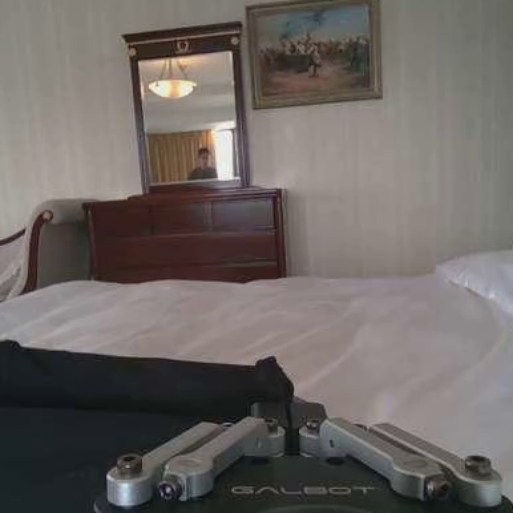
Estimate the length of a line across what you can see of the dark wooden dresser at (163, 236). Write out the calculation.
True span ≈ 114.0 cm
Edges: (91, 238), (284, 233)
Apparent span = √((284 - 91)² + (238 - 233)²) = 193 px
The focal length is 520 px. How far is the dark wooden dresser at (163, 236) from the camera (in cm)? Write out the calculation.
Distance = focal length × true span / apparent span = 520 × 114.0 / 193 = 307.2 cm
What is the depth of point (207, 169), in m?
3.39
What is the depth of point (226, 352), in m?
0.80
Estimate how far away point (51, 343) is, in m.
0.91
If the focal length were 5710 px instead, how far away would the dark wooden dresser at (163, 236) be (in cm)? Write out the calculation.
Distance = focal length × true span / apparent span = 5710 × 114.0 / 193 = 3372.7 cm
